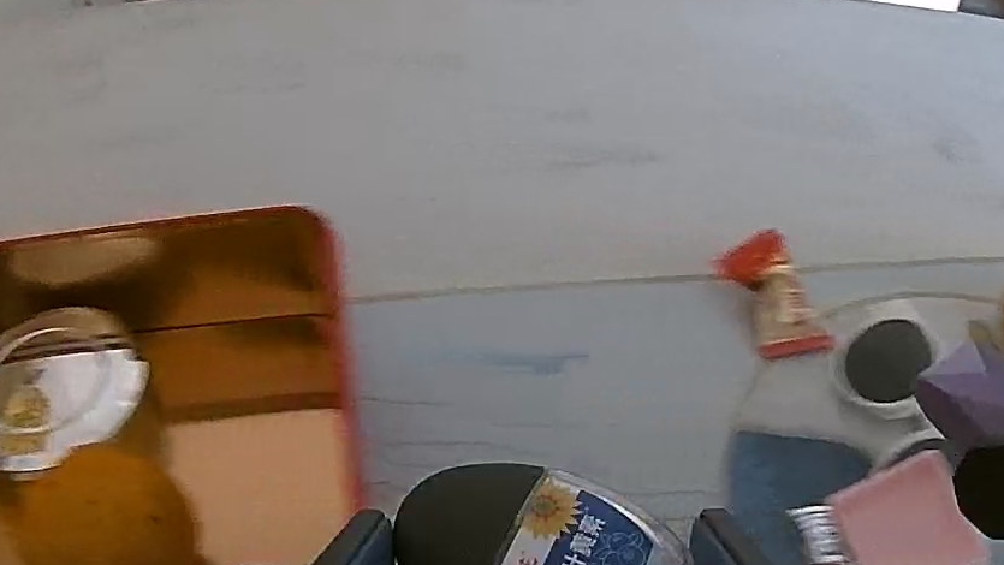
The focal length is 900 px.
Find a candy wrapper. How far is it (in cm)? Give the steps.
Location: (788, 325)
Edges: (743, 241), (799, 353)
Size in pixels = √((799 − 743)² + (353 − 241)²) = 125 px
Physical size ≈ 5.3 cm
Depth = focal length × physical size / size in pixels = 900 × 5.3 / 125 = 38.2 cm
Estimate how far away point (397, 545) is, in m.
0.154
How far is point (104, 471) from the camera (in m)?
0.229
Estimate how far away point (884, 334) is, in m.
0.346
